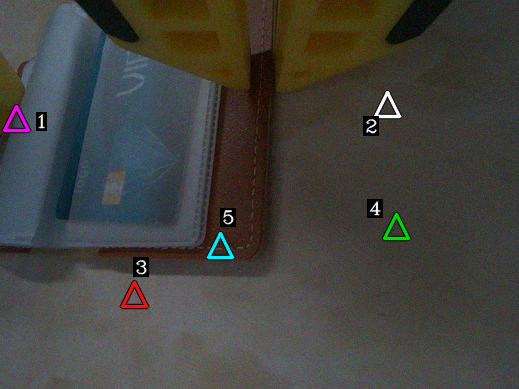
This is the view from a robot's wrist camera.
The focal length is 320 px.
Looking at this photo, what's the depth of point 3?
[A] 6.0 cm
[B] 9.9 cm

B

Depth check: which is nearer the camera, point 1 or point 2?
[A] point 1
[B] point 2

B

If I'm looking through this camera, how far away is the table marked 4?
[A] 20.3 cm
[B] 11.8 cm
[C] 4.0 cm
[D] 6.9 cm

D

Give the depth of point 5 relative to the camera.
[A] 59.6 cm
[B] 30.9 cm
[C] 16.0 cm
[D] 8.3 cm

D

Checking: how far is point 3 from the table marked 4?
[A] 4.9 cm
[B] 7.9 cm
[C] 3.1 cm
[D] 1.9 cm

B

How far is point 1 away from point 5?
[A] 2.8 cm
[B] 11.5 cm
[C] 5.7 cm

B

